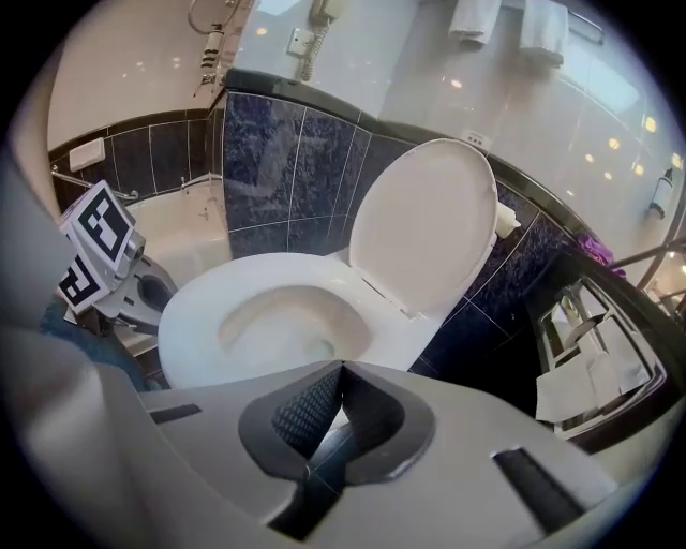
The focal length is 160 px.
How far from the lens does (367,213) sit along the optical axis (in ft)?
1.495

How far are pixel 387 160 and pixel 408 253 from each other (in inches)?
17.95

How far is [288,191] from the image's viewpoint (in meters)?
0.523

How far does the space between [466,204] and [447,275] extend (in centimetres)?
17.3

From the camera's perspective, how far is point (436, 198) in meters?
0.340

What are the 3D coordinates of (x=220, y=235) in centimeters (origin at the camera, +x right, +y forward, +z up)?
(-43.8, 48.6, 15.9)

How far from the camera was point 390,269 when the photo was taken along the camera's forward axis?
444 millimetres

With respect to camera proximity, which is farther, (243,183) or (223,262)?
(223,262)

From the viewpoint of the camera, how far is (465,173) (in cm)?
28.3

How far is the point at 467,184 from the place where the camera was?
288mm

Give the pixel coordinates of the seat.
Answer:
(199, 310)

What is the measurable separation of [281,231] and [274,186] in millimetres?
184

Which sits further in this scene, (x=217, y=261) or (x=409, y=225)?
(x=217, y=261)

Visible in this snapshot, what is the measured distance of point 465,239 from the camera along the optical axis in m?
0.314

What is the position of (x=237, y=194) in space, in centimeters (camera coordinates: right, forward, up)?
(-32.2, 40.8, 25.9)

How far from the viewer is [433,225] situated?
14.07 inches

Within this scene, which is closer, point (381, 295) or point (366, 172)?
point (381, 295)

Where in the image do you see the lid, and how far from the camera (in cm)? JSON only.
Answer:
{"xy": [430, 224], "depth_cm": 36.2}

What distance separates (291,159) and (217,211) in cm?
41.5
